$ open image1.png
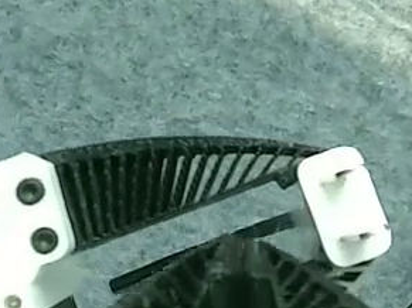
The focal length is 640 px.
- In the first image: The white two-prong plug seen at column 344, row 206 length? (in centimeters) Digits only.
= 2.6
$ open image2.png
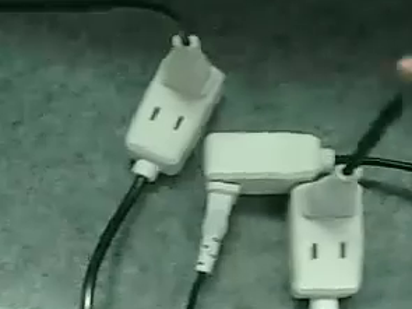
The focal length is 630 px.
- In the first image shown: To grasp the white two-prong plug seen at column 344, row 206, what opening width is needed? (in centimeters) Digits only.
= 1.6
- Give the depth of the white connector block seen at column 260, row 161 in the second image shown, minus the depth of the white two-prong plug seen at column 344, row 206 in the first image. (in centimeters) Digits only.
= 12.4
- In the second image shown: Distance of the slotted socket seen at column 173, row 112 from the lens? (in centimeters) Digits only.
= 28.2
